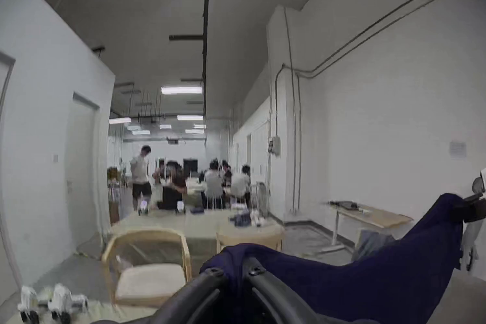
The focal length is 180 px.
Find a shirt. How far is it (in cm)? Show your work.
Position in the image: (241, 182)
Edges: (240, 173), (240, 196)
Span in pixels = 196 - 173 = 23 px
Physical span ≈ 59.0 cm
Depth = focal length * physical span / span in pixels = 180 * 59.0 / 23 = 461.7 cm
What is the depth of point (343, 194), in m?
2.727
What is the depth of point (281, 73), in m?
3.525
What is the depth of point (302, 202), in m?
3.677
